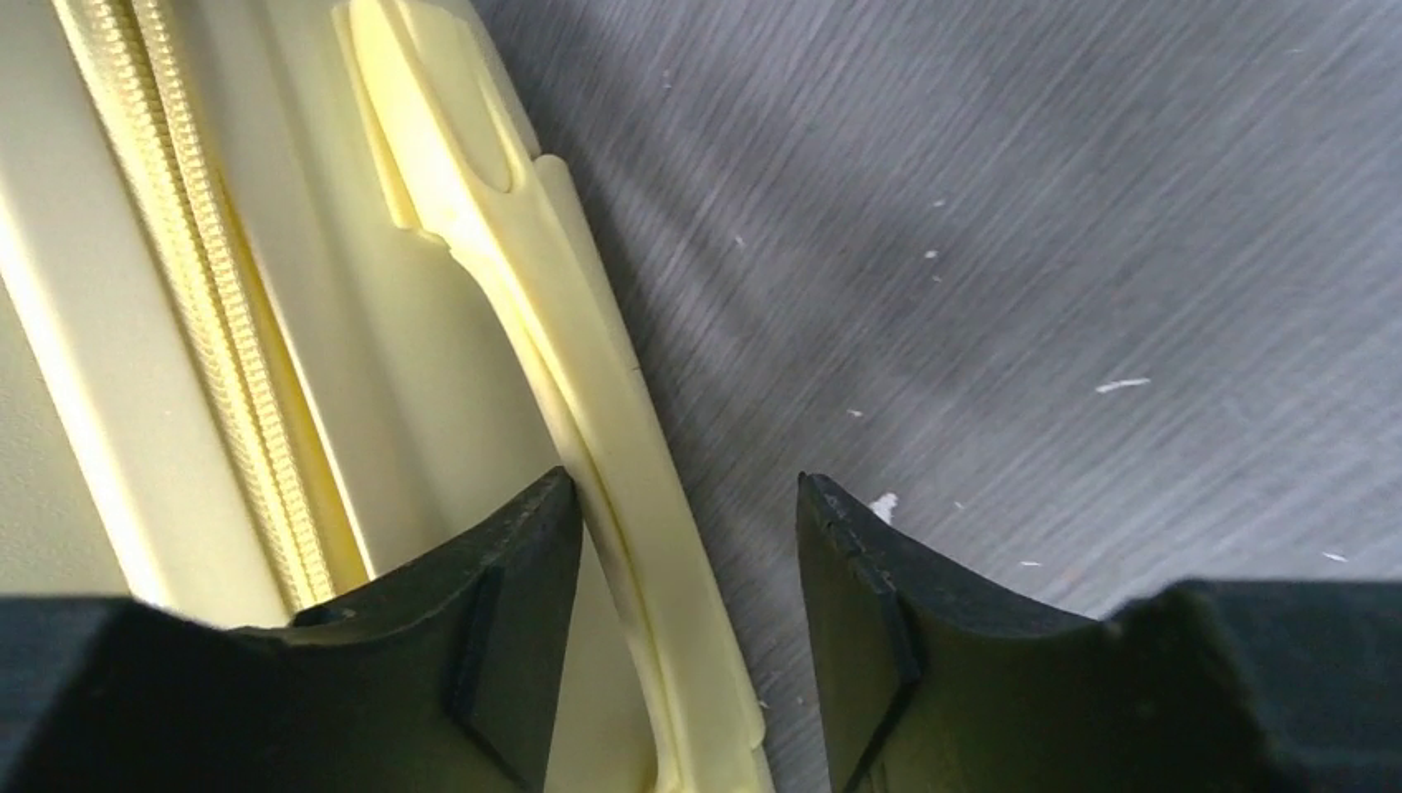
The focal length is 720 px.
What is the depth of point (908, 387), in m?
0.18
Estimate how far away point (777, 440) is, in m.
0.20
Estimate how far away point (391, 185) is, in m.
0.14
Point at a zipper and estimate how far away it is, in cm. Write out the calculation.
Position in the image: (124, 58)
Edges: (176, 305), (256, 275)
Size in the image = √((256 - 176)² + (305 - 275)²) = 85 px
True size ≈ 1.3 cm
Depth = focal length · true size / size in the image = 720 · 1.3 / 85 = 11.0 cm
